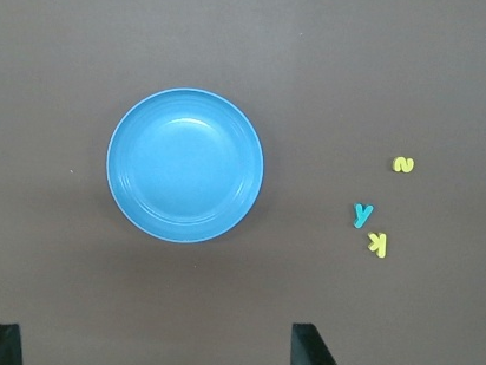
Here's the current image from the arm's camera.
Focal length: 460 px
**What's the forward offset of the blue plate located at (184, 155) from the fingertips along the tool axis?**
43.7 centimeters.

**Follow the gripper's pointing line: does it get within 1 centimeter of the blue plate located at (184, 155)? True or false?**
False.

